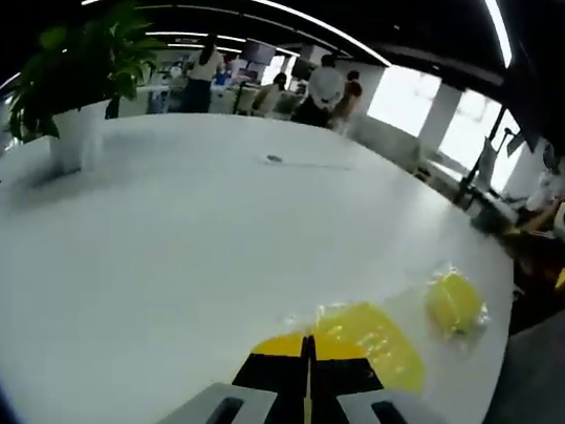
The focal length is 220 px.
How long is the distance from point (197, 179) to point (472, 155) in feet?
14.046

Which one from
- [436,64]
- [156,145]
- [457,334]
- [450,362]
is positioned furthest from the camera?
[436,64]

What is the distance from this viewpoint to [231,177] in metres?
0.377

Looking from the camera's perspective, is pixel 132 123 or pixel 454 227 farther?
pixel 132 123

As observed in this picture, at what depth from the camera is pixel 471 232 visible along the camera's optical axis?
19.22 inches

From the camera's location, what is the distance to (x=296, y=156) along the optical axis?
56.9 centimetres

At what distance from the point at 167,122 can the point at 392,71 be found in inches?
198.49

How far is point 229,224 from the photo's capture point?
0.270 metres

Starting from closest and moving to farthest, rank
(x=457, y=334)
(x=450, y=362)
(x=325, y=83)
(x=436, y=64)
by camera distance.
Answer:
(x=450, y=362) → (x=457, y=334) → (x=325, y=83) → (x=436, y=64)

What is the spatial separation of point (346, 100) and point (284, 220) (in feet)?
9.738

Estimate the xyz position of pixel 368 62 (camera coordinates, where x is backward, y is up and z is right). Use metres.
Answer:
(-4.158, 3.649, 1.906)

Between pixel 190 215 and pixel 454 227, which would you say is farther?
pixel 454 227

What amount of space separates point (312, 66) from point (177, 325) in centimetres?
351.3

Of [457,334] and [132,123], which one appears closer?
[457,334]

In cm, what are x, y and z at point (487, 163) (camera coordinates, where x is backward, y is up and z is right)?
(-66.4, 24.8, 91.2)

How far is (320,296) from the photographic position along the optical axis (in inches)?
8.11

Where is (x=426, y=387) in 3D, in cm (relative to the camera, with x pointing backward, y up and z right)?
(-12.2, -16.0, 12.6)

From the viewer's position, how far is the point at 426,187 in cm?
74.1

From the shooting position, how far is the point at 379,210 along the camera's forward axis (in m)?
0.417

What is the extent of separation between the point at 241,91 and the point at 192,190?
2.995 meters

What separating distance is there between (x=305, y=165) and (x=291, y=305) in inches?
15.52

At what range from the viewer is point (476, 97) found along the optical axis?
243.3 centimetres

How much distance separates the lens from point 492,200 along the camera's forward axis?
0.589 m
